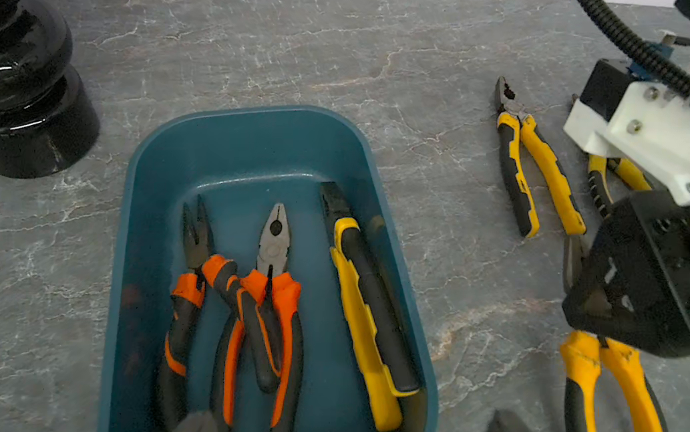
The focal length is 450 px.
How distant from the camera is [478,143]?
42.7 cm

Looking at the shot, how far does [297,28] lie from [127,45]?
0.181 m

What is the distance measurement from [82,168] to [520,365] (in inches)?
14.48

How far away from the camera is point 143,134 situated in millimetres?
396

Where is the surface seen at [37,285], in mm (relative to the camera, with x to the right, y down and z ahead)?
(-214, 45, 317)

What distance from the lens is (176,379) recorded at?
0.275 m

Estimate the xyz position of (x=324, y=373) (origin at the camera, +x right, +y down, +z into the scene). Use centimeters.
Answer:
(-1.3, 9.5, 30.2)

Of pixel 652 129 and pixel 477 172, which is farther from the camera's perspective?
pixel 477 172

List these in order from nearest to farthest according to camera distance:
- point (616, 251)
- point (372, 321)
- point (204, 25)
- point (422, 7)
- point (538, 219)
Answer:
point (616, 251) < point (372, 321) < point (538, 219) < point (204, 25) < point (422, 7)

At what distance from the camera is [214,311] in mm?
316

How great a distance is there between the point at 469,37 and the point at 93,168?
417 mm

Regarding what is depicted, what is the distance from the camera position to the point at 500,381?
0.313 meters

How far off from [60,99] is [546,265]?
400 mm

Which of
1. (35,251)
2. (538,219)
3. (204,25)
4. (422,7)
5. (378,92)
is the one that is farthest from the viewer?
(422,7)

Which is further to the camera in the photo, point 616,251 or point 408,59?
point 408,59

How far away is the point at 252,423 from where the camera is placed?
28.2cm

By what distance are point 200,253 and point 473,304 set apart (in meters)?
0.201

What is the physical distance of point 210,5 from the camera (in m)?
0.505

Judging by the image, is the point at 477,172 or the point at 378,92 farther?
the point at 378,92

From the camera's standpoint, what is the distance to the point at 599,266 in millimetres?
227

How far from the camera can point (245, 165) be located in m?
0.366

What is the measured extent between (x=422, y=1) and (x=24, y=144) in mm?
449

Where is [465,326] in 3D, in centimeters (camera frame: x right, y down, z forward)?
(8.6, 7.3, 33.0)
